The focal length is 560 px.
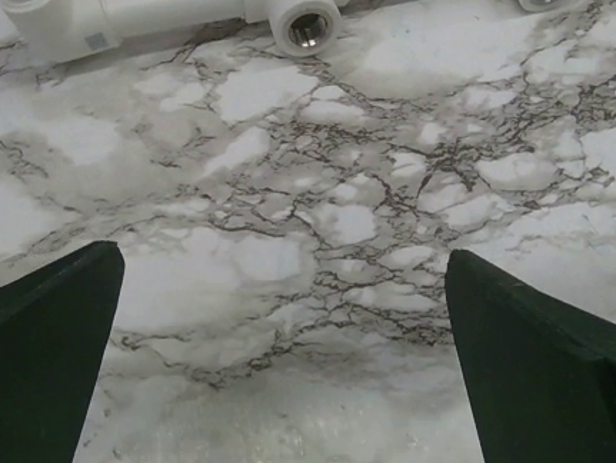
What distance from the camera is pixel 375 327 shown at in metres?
0.258

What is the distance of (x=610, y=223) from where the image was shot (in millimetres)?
277

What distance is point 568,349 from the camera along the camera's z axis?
0.083 metres

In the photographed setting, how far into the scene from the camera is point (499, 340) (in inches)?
4.33

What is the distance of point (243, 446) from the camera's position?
23.9cm

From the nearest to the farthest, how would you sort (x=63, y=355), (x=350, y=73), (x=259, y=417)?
(x=63, y=355) < (x=259, y=417) < (x=350, y=73)

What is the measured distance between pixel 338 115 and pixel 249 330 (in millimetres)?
127

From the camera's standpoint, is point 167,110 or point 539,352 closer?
point 539,352

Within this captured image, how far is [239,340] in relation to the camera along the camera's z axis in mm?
257

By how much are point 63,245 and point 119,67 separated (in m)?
0.113

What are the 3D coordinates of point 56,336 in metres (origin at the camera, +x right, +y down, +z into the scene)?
(-0.051, 0.021, 0.113)

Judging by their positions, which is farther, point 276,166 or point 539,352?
point 276,166

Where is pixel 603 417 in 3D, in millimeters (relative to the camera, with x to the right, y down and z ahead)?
(38, 24, 73)

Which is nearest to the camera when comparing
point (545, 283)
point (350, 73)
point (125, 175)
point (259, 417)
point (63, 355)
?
point (63, 355)

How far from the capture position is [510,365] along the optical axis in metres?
0.104

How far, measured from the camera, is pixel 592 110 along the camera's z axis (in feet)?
0.999

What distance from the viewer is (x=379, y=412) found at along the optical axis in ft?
0.800

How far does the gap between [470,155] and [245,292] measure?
138mm

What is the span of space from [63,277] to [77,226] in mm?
178

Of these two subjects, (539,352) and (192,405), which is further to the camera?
(192,405)

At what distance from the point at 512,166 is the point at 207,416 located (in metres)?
0.193

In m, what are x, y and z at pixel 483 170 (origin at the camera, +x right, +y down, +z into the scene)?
(0.091, -0.032, 0.290)

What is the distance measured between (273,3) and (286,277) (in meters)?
0.149
